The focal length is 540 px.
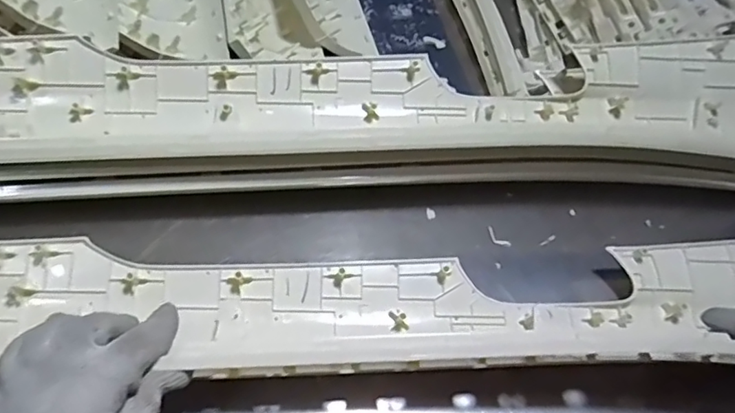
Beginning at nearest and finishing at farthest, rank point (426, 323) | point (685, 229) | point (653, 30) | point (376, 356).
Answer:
point (376, 356) < point (426, 323) < point (685, 229) < point (653, 30)

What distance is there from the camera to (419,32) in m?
0.704

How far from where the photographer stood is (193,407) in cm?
41.2

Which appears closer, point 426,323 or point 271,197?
point 426,323

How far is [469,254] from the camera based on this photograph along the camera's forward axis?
1.697ft

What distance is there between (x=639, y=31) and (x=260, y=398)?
1.993 ft

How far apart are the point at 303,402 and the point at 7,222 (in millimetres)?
330

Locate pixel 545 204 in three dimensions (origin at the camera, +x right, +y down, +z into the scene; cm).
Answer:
(18.2, -0.3, 56.5)

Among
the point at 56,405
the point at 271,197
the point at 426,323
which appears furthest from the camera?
the point at 271,197

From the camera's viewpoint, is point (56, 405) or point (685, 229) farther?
point (685, 229)

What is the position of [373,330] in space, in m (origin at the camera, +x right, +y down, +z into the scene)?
(0.004, 0.104, 0.455)

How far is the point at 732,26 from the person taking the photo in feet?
2.173

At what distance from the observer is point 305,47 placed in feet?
2.135

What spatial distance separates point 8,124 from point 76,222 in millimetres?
106

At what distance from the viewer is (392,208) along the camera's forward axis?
0.538 m

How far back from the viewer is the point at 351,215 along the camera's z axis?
528mm

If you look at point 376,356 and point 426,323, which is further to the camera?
point 426,323

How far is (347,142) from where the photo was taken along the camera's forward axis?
0.469 meters

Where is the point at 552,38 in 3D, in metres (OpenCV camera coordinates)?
(0.231, -0.211, 0.690)

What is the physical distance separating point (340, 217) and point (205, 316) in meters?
0.161

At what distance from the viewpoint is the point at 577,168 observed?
53.2 cm

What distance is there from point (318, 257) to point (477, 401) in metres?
0.184

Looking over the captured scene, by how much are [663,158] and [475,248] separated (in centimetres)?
19.6
